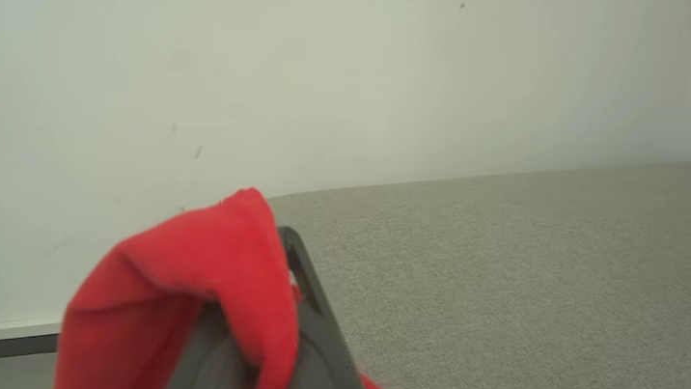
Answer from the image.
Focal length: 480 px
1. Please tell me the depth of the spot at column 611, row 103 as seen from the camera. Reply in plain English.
Depth: 811 mm.
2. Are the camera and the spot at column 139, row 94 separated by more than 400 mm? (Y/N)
Y
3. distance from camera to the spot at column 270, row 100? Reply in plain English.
655 mm from the camera.
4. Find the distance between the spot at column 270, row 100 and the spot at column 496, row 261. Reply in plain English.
Approximately 375 mm.
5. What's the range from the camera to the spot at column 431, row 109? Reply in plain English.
Somewhere near 729 mm.
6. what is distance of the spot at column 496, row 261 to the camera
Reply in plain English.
It's 443 mm away.
